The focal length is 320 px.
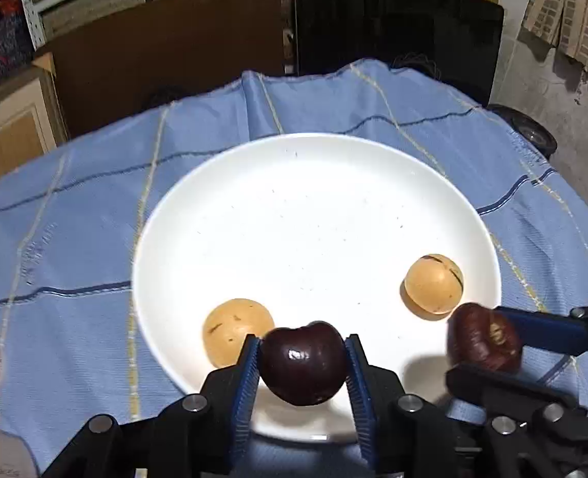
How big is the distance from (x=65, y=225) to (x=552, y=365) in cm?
47.1

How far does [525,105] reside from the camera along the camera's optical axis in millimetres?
1142

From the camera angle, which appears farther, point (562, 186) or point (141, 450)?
point (562, 186)

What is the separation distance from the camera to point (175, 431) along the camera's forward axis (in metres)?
0.061

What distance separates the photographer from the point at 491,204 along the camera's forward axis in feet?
0.925

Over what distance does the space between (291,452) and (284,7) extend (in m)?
1.215

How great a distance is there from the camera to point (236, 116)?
38.6 centimetres

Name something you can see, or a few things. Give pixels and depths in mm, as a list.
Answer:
- white plate (316, 216): 263 mm
- dark cherry (302, 369): 98 mm

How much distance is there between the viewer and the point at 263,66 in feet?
3.432

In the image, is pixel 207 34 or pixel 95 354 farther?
pixel 207 34

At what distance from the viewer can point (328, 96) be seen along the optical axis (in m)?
0.412

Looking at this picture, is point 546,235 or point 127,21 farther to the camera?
point 127,21

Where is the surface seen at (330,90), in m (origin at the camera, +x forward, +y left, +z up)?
(0.426, -0.053, 0.220)

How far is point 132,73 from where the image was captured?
893mm

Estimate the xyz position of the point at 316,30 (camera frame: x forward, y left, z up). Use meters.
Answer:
(0.943, -0.073, 0.747)

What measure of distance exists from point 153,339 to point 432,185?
24.4cm

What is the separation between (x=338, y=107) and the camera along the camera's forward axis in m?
0.392

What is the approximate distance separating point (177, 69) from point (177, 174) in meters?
0.878
